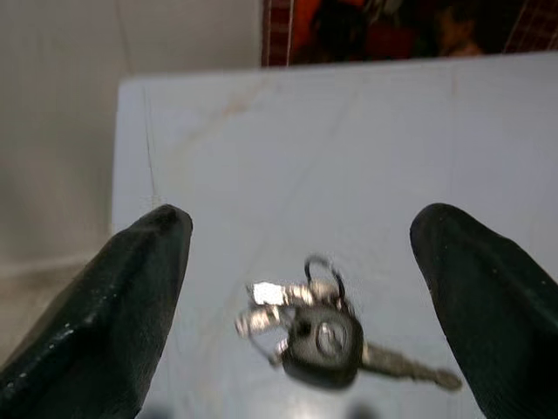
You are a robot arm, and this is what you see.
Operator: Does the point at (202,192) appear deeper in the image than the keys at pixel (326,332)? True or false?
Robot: true
